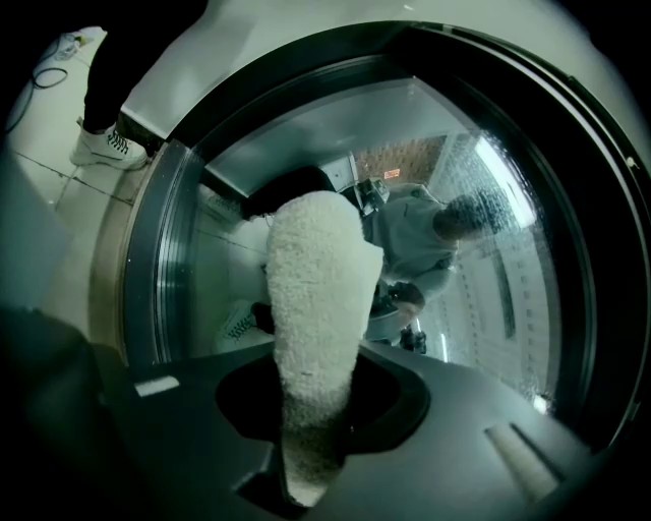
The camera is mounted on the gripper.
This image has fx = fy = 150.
Query: Camera distance of the surface at (391, 168)?
Result: It's about 92.7 inches away.
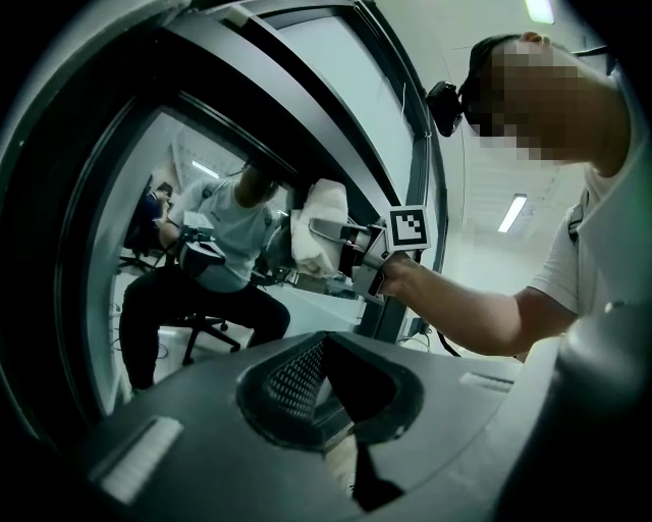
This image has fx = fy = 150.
Query: Camera distance of the surface at (308, 131)?
Result: It's about 6.6 inches away.
